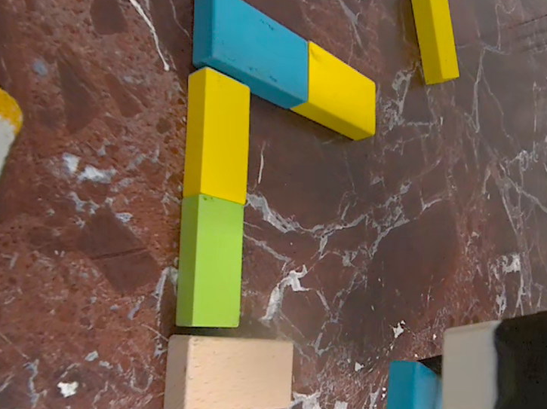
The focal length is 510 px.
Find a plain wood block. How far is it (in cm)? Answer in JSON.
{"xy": [225, 373], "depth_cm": 20.6}
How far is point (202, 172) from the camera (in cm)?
20.5
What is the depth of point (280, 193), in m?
0.256
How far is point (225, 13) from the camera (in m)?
0.214
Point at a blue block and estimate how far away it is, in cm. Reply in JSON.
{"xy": [245, 44], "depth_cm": 22.1}
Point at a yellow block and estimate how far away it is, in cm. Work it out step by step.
Position in the image: (215, 163)
Edges: (214, 197), (220, 72)
Apparent size = sqrt((220 - 214)^2 + (197 - 72)^2) = 125 px
Actual size ≈ 5.0 cm
Distance from the camera = focal length * actual size / apparent size = 510 * 5.0 / 125 = 20.4 cm
